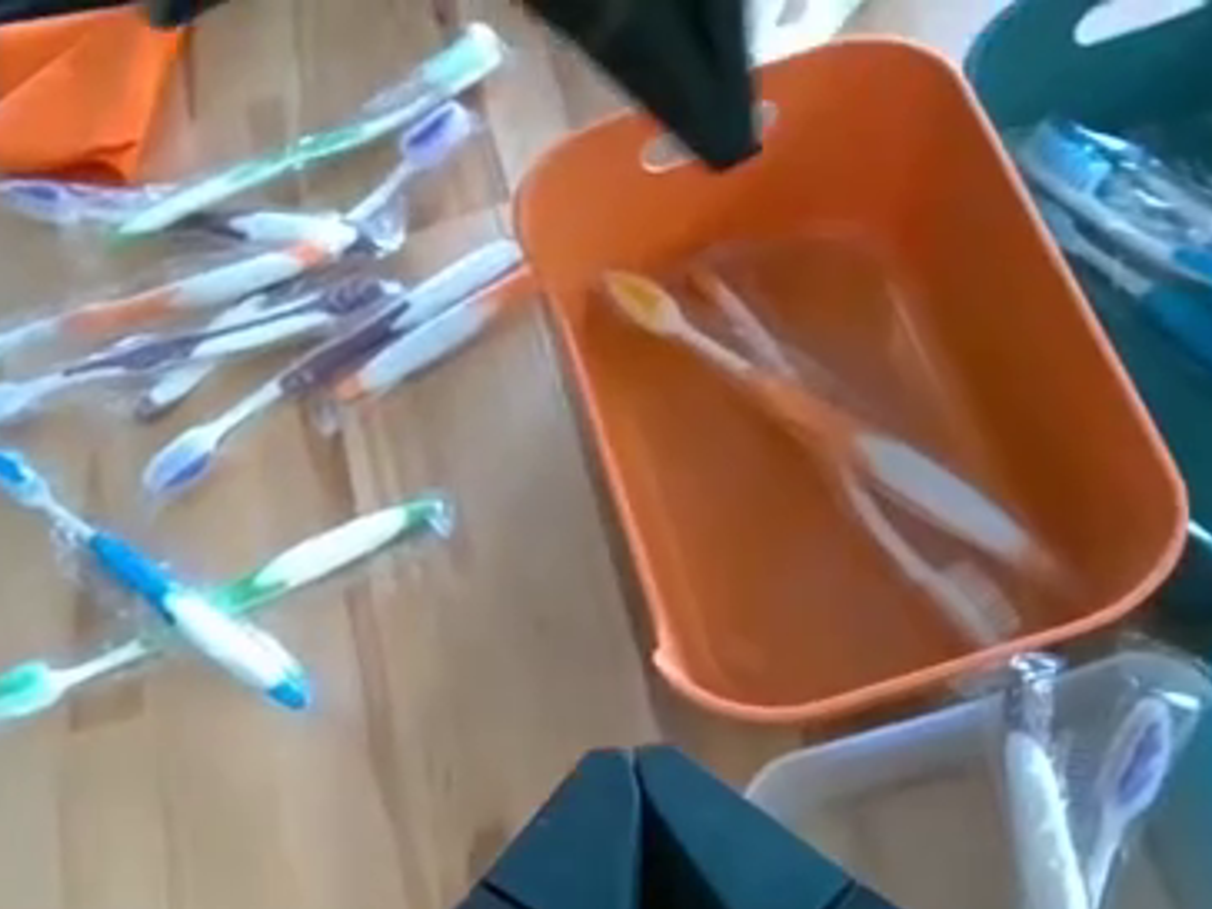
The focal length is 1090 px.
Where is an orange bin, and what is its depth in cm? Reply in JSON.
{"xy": [807, 634], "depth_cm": 35.6}
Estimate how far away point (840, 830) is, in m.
0.34
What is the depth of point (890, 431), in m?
0.36
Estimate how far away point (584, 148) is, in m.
0.35
